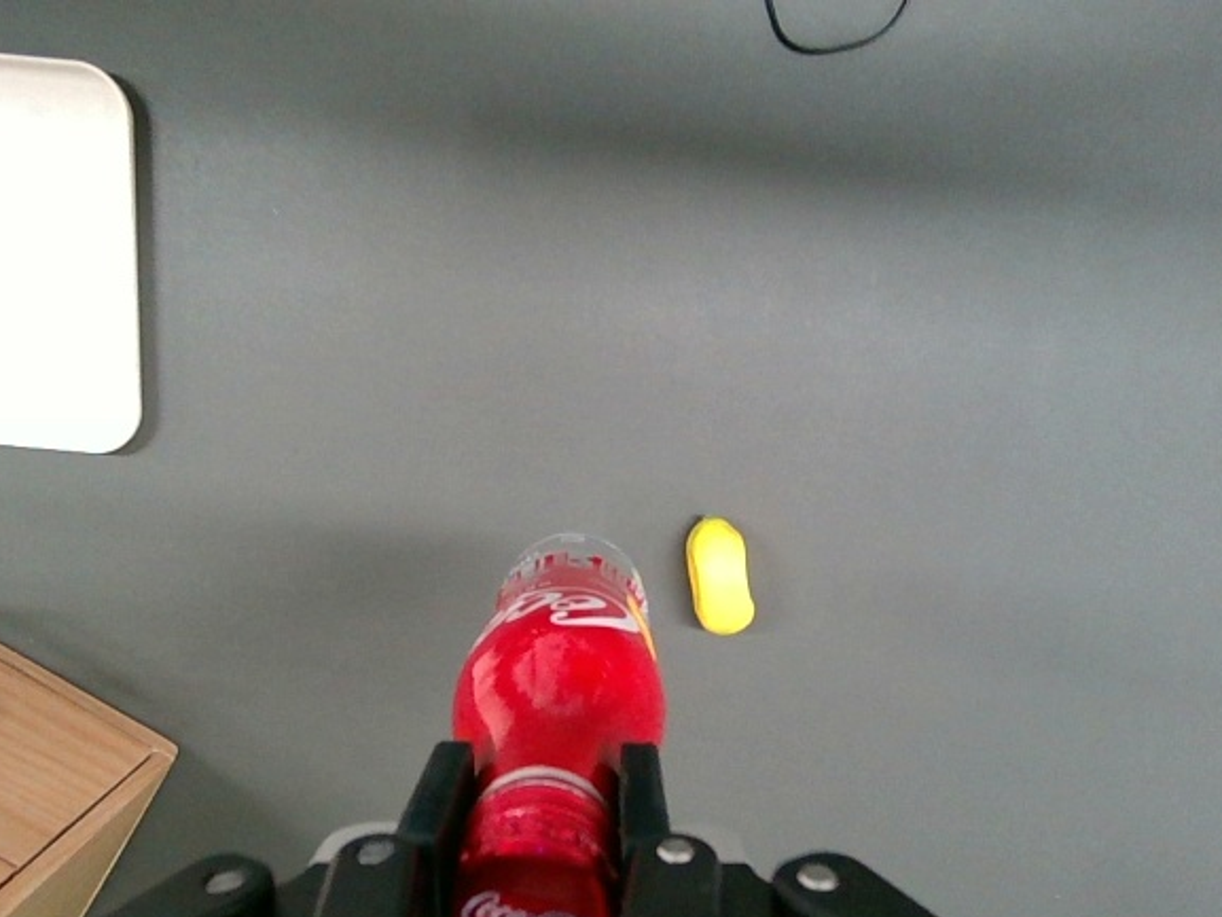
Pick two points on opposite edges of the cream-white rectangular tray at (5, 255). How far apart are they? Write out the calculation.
Actual span: about 26.9 cm
Opposite edges: (21, 58), (21, 445)
Span in the image = 445 - 58 = 387 px
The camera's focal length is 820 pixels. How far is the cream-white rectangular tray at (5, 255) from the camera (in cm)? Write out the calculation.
Distance from the camera = focal length * actual span / span in the image = 820 * 26.9 / 387 = 57.0 cm
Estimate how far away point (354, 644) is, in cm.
63.9
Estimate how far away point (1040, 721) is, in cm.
64.4
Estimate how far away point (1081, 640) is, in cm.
63.0
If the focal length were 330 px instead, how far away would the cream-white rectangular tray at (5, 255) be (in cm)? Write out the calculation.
Distance from the camera = focal length * actual span / span in the image = 330 * 26.9 / 387 = 22.9 cm
